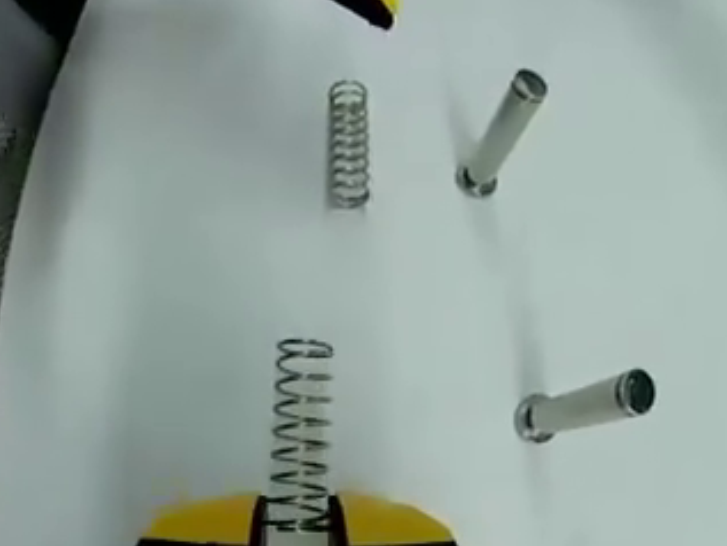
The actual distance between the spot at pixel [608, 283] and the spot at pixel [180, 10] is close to 0.24 m.
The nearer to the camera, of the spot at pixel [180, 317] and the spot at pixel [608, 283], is the spot at pixel [180, 317].
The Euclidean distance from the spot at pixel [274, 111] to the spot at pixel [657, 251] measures 0.18 m.
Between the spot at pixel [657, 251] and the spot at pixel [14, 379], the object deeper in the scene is the spot at pixel [657, 251].
